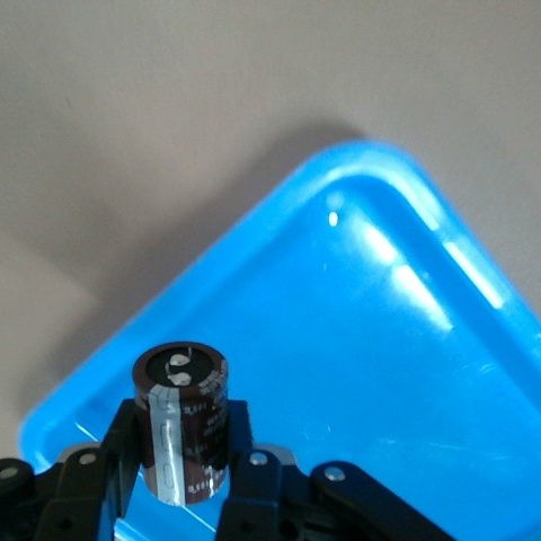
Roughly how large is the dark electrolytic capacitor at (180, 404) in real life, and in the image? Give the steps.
Physical size ~ 5.2 cm
Edges: (180, 343), (180, 504)
Size in pixels = 504 - 343 = 161 px
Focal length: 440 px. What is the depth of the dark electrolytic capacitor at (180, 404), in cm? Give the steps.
Distance from the camera = focal length * physical size / size in pixels = 440 * 5.2 / 161 = 14.2 cm
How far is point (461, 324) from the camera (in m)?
0.239
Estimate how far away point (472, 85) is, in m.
0.200
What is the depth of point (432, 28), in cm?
19.3
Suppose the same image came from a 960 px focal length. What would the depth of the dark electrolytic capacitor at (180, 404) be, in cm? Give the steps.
Distance from the camera = focal length * physical size / size in pixels = 960 * 5.2 / 161 = 31.0 cm
